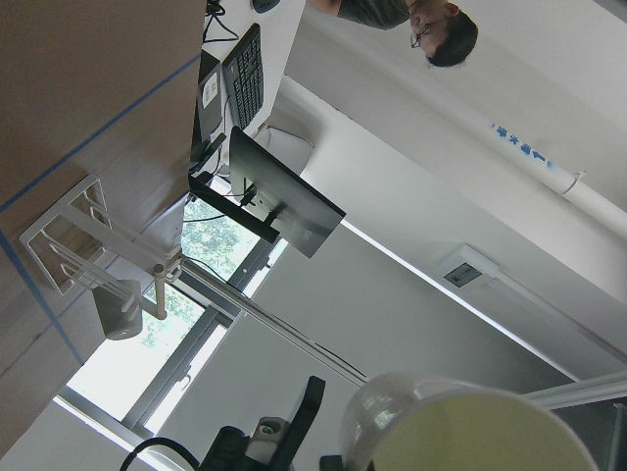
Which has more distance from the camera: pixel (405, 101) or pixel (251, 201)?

pixel (405, 101)

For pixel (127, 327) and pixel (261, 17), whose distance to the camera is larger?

pixel (261, 17)

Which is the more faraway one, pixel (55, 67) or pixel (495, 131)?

pixel (495, 131)

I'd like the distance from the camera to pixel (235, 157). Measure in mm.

1098 millimetres

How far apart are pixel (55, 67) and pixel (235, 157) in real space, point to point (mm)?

634 millimetres

